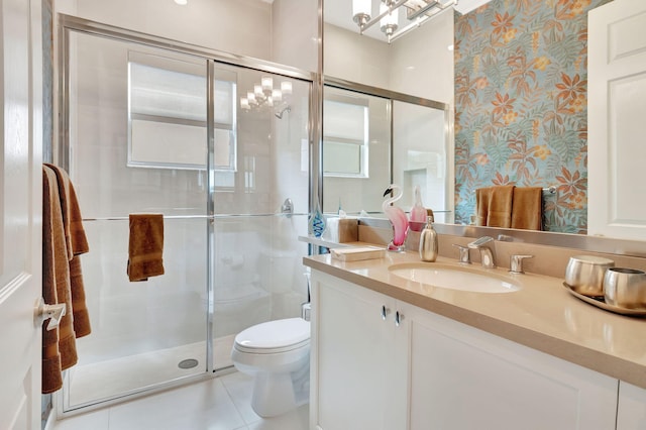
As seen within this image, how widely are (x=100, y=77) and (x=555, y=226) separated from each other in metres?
2.71

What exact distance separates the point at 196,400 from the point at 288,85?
7.47 ft

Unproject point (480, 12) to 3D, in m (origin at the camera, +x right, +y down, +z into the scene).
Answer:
(0.66, -0.84, 1.34)

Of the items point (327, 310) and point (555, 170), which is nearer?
point (555, 170)

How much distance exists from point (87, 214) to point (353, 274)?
1.94 m

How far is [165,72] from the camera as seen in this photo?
2.36 meters

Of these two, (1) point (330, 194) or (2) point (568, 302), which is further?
(1) point (330, 194)

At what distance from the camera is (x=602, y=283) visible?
0.81 m

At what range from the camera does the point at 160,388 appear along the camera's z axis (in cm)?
199

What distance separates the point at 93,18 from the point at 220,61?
0.96m

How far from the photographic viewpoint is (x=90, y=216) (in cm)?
213

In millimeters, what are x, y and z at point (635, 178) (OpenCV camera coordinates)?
(872, -103, 897)

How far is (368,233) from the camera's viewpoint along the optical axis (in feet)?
6.20

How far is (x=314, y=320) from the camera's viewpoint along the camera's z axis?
1399 millimetres

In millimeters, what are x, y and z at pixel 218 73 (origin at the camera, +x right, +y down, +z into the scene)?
(-780, -1059, 2400)

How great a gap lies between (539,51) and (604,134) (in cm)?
39

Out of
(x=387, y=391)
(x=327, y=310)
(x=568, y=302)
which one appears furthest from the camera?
(x=327, y=310)

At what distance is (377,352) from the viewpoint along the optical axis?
1064 mm

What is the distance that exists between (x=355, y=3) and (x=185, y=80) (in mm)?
1353

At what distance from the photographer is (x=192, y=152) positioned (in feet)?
8.15

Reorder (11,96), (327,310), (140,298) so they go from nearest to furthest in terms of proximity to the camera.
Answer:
1. (11,96)
2. (327,310)
3. (140,298)

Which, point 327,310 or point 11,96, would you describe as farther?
point 327,310

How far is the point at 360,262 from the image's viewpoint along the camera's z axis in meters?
1.32
